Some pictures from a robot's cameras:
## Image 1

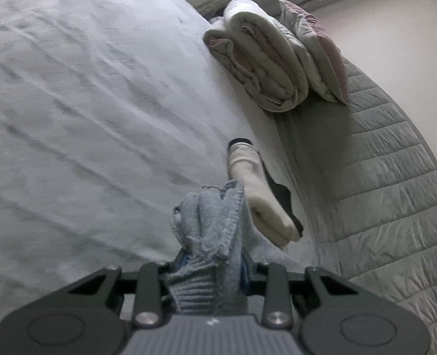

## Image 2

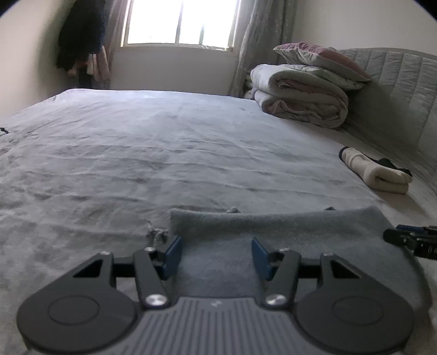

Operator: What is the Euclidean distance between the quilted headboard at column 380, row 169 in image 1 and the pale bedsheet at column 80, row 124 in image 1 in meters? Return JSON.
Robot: {"estimate_m": 0.893}
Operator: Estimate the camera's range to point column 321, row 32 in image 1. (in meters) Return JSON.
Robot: {"estimate_m": 0.694}
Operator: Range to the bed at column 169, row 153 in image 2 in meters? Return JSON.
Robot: {"estimate_m": 0.352}
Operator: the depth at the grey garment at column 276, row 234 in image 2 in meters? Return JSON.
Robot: {"estimate_m": 0.185}
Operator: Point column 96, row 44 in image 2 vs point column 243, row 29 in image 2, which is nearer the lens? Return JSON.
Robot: {"estimate": "point column 96, row 44 in image 2"}
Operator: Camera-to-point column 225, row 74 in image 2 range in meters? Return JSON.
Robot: {"estimate_m": 2.041}
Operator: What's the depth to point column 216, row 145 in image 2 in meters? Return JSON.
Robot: {"estimate_m": 0.419}
